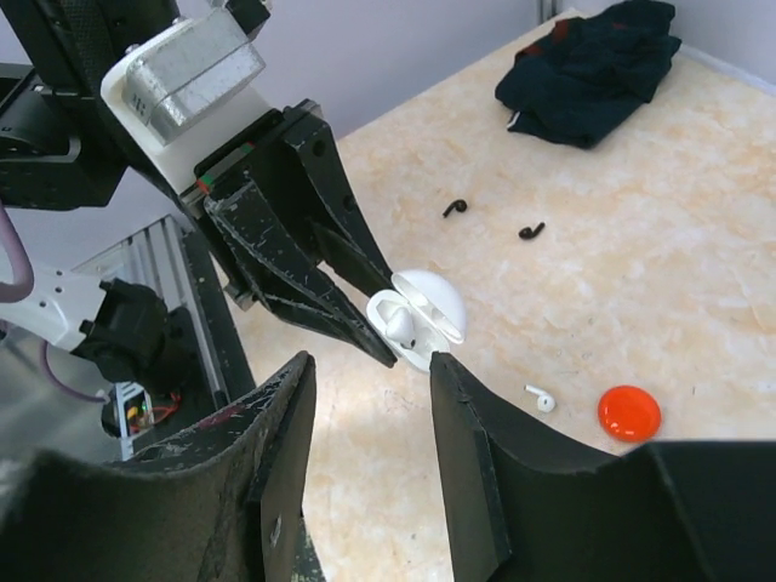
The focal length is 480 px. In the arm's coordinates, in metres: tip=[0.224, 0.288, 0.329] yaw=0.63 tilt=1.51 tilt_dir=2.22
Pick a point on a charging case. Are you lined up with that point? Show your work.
Charging case: pixel (434, 306)
Going straight down, the gripper lands at: (474, 536)
Error right in the image ≈ 0.012 m (as if seen from straight overhead; perspective puts the point's pixel left of the landing spot)
Error up in the image ≈ 0.056 m
Image right, in the arm's axes = (cos(yaw), sin(yaw)) = (cos(0.63), sin(0.63)) = (0.808, 0.589)
Image up, in the arm's axes = (-sin(yaw), cos(yaw)) = (-0.589, 0.808)
Move = error right × image right + error up × image up = 0.012 × (0.808, 0.589) + 0.056 × (-0.589, 0.808) = (-0.023, 0.052) m
New position = tip + move = (0.224, 0.288) + (-0.023, 0.052) = (0.201, 0.340) m
Length of the move = √((-0.023)² + 0.052²) = 0.057 m
Lined up (within 0.02 m)? 0.057 ≥ 0.02, so no
